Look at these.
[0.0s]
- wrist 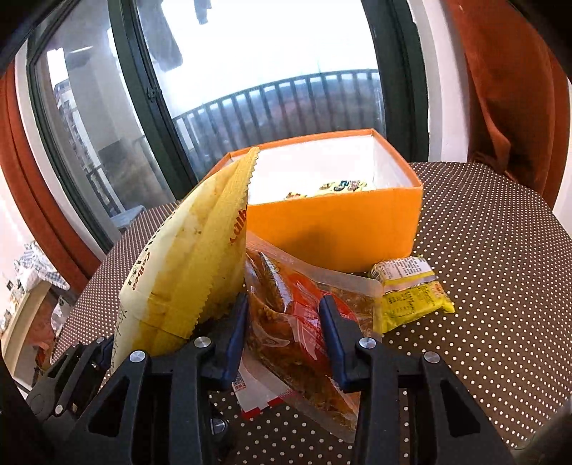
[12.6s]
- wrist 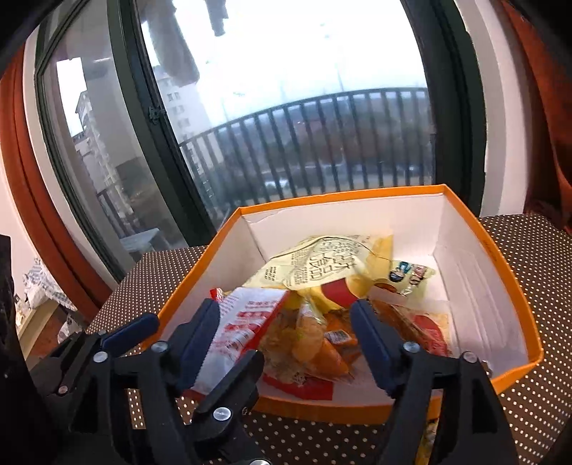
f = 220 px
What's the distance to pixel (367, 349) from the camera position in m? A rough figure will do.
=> 0.08
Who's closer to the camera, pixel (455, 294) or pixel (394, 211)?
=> pixel (455, 294)
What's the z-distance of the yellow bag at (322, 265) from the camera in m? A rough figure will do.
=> 0.20
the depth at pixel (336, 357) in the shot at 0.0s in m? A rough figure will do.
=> 0.08
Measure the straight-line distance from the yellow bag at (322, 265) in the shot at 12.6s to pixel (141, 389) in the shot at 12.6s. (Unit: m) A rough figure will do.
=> 0.18
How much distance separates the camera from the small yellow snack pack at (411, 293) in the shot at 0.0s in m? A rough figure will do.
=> 0.19
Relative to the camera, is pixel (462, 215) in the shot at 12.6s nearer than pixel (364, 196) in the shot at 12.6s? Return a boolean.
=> True
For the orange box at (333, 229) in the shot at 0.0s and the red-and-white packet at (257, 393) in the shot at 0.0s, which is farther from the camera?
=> orange box
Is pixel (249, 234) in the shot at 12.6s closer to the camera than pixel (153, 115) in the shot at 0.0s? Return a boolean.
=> True
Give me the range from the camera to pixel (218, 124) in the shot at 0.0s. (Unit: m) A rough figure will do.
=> 0.64
